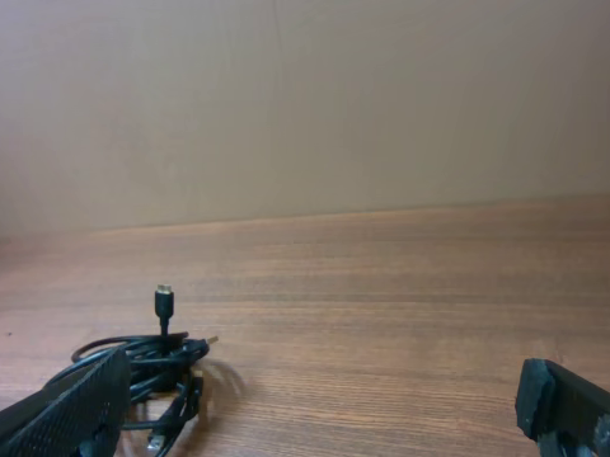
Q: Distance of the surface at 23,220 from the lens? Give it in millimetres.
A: about 870 mm
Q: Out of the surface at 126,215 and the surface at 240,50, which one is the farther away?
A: the surface at 126,215
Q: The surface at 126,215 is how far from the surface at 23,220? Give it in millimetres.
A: about 257 mm
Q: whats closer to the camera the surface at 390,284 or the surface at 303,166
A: the surface at 390,284
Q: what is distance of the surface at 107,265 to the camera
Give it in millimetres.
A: about 653 mm
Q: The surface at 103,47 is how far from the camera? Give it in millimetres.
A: about 646 mm
